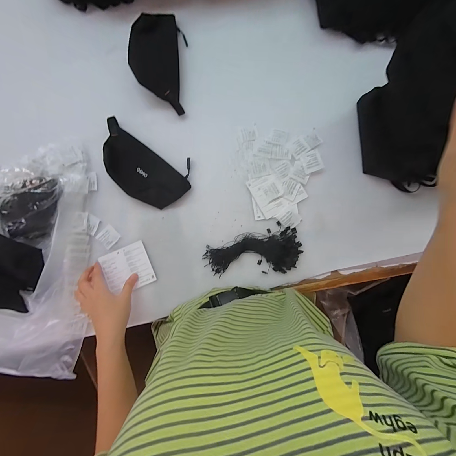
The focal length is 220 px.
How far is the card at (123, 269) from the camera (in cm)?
45.6
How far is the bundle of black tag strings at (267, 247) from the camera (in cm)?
43.9
